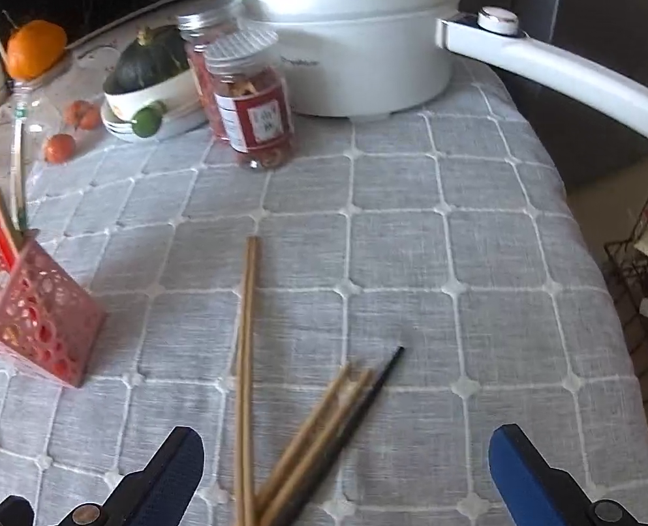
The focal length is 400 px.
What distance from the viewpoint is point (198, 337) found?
0.259 metres

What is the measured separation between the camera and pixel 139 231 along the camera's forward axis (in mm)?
328

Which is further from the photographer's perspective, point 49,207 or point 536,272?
point 49,207

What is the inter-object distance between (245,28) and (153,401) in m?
0.294

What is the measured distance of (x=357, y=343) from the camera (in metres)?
0.242

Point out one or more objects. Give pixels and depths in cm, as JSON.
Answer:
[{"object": "desk", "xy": [411, 229], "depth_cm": 29.0}]

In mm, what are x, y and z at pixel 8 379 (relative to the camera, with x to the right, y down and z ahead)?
(-274, 86, 256)

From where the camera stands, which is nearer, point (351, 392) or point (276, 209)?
point (351, 392)

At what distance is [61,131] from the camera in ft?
1.401

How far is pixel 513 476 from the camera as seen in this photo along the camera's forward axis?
8.4 centimetres

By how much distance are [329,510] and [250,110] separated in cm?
28.2

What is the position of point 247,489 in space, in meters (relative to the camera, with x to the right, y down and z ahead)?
(-0.042, 0.118, 0.185)

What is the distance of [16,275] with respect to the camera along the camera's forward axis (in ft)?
0.626

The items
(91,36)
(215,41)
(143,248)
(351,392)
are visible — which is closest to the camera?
(351,392)

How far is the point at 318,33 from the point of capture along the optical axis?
0.297m

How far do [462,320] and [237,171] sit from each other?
23.7 cm

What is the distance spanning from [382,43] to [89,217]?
316mm

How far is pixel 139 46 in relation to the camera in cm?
36.5
